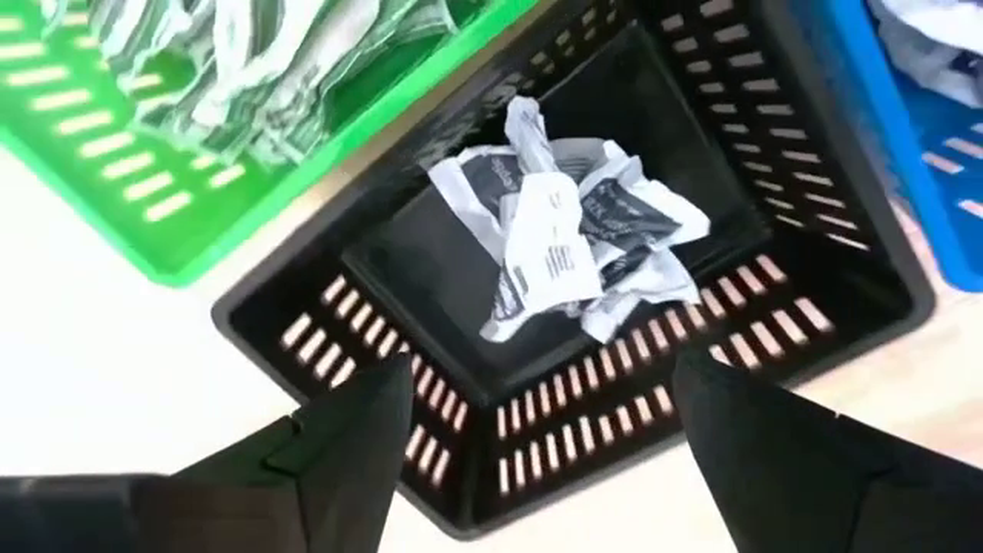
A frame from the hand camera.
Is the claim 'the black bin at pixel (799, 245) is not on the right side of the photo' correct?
no
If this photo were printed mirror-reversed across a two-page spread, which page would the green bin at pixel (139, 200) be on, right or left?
right
